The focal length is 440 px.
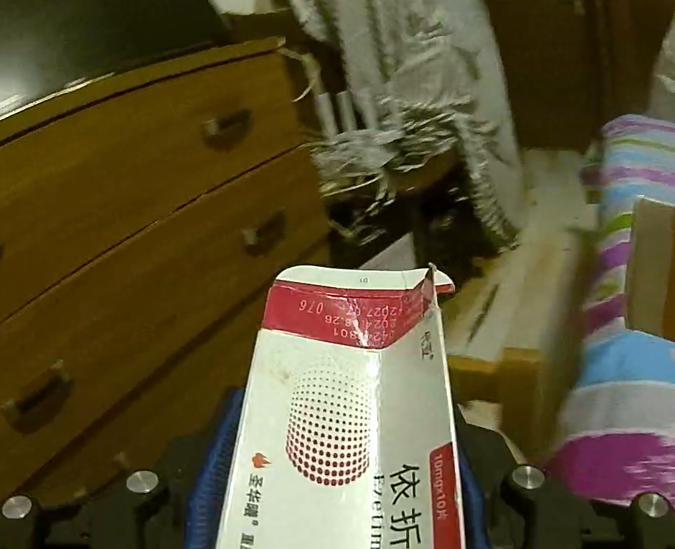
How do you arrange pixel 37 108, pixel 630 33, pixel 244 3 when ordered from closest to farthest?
pixel 37 108 → pixel 244 3 → pixel 630 33

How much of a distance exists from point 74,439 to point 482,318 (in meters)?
1.07

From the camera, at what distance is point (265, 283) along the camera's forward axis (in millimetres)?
782

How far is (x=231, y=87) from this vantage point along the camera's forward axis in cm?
65.6

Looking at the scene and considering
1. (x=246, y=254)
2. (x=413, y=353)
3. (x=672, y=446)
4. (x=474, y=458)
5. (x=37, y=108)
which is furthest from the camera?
(x=246, y=254)

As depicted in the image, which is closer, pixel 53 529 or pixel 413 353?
pixel 53 529

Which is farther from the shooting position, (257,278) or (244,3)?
(244,3)

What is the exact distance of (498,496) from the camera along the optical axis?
0.240 feet

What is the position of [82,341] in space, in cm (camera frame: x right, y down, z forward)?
(-33.1, 8.5, 49.7)

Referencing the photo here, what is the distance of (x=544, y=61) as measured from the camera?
2164mm

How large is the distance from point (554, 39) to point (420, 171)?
5.805ft

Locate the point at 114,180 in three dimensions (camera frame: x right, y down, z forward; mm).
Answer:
(-293, -126, 519)

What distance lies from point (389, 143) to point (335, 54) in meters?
0.39

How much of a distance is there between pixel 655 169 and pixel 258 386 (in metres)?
0.89

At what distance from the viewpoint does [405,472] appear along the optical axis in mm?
89

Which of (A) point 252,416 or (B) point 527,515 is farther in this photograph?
(A) point 252,416

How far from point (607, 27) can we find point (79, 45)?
7.165ft

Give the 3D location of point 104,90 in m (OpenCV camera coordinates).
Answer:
(-0.303, -0.244, 0.481)

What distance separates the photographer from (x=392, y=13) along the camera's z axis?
1184 mm

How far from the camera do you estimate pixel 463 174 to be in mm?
1211

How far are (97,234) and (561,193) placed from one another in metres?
1.94

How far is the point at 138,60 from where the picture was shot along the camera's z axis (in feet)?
2.37

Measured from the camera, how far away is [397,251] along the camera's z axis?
1.07 meters
